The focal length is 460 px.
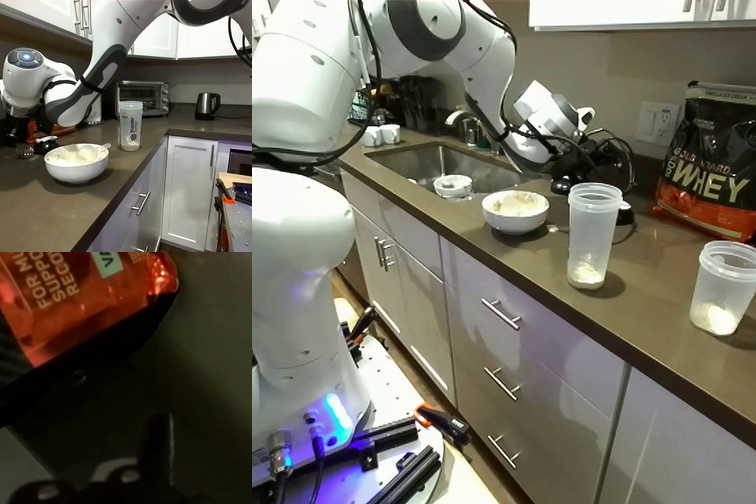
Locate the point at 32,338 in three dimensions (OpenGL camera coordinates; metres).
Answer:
(-0.043, 0.018, -0.231)

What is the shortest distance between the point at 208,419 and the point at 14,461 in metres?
0.14

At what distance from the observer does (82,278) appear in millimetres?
248

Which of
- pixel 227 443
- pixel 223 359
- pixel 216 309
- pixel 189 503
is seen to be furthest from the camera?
pixel 227 443

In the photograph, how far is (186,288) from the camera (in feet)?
0.92

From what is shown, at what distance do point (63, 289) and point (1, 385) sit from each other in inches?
2.23

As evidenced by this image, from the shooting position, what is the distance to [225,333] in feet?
0.92

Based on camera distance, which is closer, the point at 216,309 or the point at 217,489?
the point at 216,309

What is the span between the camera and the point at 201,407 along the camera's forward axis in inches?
13.96

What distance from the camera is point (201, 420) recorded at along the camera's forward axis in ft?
1.20

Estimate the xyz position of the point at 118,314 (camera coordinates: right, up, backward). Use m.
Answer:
(-0.003, 0.035, -0.260)

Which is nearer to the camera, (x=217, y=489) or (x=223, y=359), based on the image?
(x=223, y=359)

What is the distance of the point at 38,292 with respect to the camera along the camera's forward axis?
0.772 ft

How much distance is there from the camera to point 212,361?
308 mm

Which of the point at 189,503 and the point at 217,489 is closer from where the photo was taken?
the point at 189,503

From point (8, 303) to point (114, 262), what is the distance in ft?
0.21

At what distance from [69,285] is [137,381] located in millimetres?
169

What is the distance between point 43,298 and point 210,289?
93mm

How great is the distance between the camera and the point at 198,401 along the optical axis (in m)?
0.35

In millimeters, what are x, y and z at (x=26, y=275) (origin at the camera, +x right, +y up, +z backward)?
(-46, 48, -233)

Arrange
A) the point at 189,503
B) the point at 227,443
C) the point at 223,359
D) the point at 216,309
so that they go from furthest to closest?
the point at 227,443
the point at 223,359
the point at 216,309
the point at 189,503

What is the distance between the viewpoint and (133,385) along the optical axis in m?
0.40

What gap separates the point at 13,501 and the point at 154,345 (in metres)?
0.25
